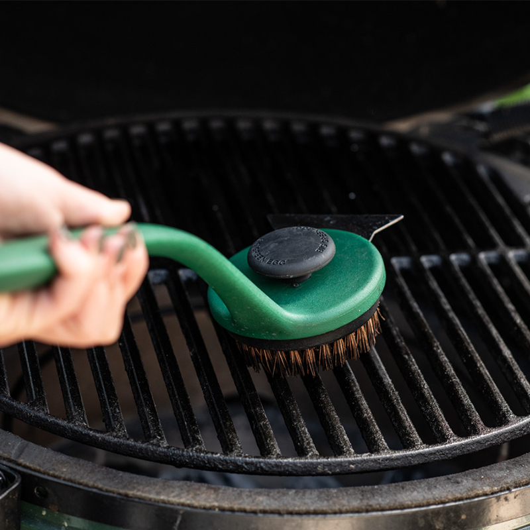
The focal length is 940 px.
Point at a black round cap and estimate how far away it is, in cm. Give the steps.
Pixel: (291, 252)
Endpoints: (248, 260), (334, 246)
Apparent span = √((334 − 248)² + (260 − 246)²) = 87 px
Actual span ≈ 5.5 cm
Depth = focal length × actual span / apparent span = 940 × 5.5 / 87 = 59.4 cm
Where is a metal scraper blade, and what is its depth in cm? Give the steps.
Pixel: (337, 222)
Endpoints: (267, 218), (399, 220)
Apparent span = √((399 − 267)² + (220 − 218)²) = 132 px
Actual span ≈ 9.4 cm
Depth = focal length × actual span / apparent span = 940 × 9.4 / 132 = 66.9 cm
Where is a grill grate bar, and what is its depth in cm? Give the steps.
Pixel: (202, 362)
Endpoints: (171, 275), (232, 452)
Apparent span = √((232 − 171)² + (452 − 275)²) = 187 px
Actual span ≈ 12.3 cm
Depth = focal length × actual span / apparent span = 940 × 12.3 / 187 = 61.8 cm
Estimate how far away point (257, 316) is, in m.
0.563
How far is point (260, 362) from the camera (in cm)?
61.0
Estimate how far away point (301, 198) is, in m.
0.763
